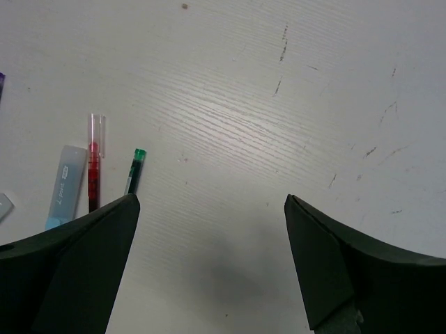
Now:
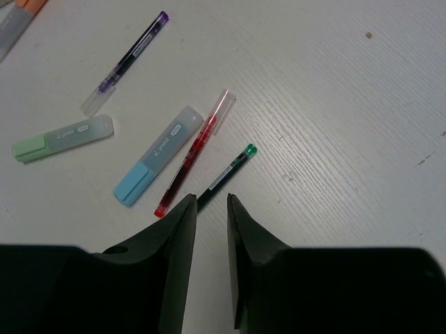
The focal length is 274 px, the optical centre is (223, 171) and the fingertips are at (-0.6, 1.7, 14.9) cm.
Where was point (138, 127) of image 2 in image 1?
[33, 188]
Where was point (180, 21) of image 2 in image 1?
[16, 72]
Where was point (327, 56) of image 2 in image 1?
[161, 40]
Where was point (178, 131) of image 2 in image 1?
[68, 171]
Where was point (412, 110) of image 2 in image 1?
[249, 52]
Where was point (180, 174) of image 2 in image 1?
[92, 206]
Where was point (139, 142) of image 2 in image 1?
[42, 200]
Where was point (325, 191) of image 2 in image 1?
[217, 153]
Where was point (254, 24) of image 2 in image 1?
[85, 43]
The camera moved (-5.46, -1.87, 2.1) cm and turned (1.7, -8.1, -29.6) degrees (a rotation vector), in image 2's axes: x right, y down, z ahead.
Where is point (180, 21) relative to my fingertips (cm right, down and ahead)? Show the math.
In image 1: (16, 72)
Lens distortion: small
Corrected for the turn = (16, 72) rotated by (-1.7, 8.1, 29.6) degrees = (137, 16)
Parallax in x = 137 - 180 = -43 px
Pixels from centre = 137 - 223 = -86 px
Depth = (focal length · move right - pixels from centre · move ahead) / parallax = (274 · (-5.46) - (-86) · 2.1) / (-43) = (-1496.04 - (-180.6)) / (-43) = -1315.44 / (-43) = 30.6 cm
Right of the camera ≈ -4.9 cm
Down from the camera ≈ -16.9 cm
From the fingertips = (right, down, depth) - fingertips = (-4.9, -16.9, 30.6) - (-0.6, 1.7, 14.9) = (-4.3, -18.6, 15.7) cm
If I closed now, would that point be between the fingertips? no
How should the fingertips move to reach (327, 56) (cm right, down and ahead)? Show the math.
In image 1: (161, 40)
Lens distortion: small
Corrected for the turn = (161, 40) rotated by (-1.7, 8.1, 29.6) degrees = (268, 47)
Parallax in x = 268 - 327 = -59 px
Pixels from centre = 268 - 223 = 45 px
Depth = (focal length · move right - pixels from centre · move ahead) / parallax = (274 · (-5.46) - 45 · 2.1) / (-59) = (-1496.04 - 94.5) / (-59) = -1590.54 / (-59) = 27.0 cm
Right of the camera ≈ 10.4 cm
Down from the camera ≈ -11.4 cm
From the fingertips = (right, down, depth) - fingertips = (10.4, -11.4, 27.0) - (-0.6, 1.7, 14.9) = (11.0, -13.1, 12.1) cm
If I closed now, would that point be between the fingertips? no
